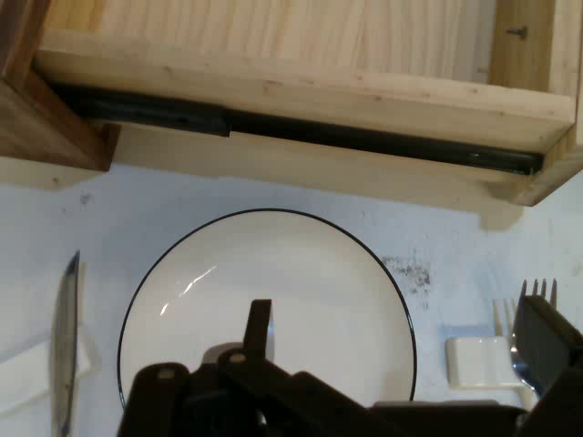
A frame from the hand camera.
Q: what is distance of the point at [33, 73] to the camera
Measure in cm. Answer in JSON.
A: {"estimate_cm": 30.0}
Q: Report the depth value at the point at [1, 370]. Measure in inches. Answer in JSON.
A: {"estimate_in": 14.1}
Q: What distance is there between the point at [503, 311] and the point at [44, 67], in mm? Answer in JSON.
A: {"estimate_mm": 315}
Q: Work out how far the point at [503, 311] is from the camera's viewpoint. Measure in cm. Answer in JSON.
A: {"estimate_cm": 35.9}
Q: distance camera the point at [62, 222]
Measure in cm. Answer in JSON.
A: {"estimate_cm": 39.8}
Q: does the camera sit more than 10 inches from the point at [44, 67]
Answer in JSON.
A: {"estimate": true}
